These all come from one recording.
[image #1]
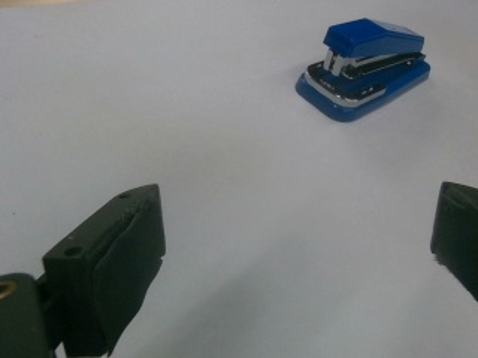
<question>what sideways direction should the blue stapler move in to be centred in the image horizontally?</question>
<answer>left</answer>
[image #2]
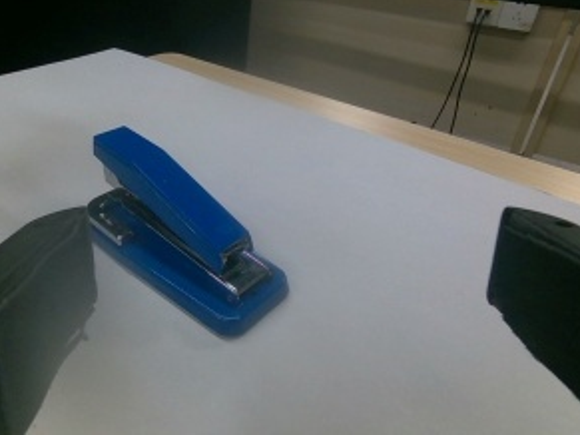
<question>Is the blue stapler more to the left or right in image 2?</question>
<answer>left</answer>
